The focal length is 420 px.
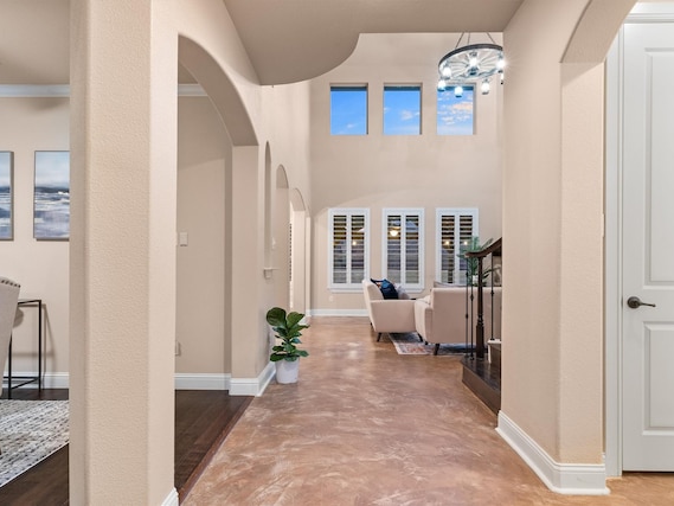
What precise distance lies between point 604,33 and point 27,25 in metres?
3.50

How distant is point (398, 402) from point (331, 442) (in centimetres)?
97

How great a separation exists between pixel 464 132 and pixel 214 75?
25.4 feet

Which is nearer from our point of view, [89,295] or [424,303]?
[89,295]

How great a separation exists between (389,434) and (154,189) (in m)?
2.16

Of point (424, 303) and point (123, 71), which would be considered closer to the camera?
point (123, 71)

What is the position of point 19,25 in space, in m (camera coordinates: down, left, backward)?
(-1.52, 2.12, -2.81)

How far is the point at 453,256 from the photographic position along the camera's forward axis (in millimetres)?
9138

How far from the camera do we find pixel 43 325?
386cm

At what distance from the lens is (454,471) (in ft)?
7.61

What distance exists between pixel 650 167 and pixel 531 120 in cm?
68

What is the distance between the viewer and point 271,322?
157 inches

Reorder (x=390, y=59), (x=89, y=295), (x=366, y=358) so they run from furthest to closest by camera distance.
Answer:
(x=390, y=59), (x=366, y=358), (x=89, y=295)

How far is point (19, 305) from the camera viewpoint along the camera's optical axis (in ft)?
12.0

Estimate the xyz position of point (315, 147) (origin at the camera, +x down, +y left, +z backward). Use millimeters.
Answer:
(-2341, 472, -9269)

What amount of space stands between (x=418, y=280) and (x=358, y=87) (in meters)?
4.53

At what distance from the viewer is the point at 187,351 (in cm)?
380

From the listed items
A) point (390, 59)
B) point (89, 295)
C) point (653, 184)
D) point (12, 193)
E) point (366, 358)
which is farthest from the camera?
point (390, 59)

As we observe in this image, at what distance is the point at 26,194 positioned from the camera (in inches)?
154

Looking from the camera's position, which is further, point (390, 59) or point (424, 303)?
point (390, 59)

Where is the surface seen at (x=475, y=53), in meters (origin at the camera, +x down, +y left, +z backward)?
(-2.83, -1.97, -5.93)

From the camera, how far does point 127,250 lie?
5.49 feet

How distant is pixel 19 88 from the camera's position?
383 cm
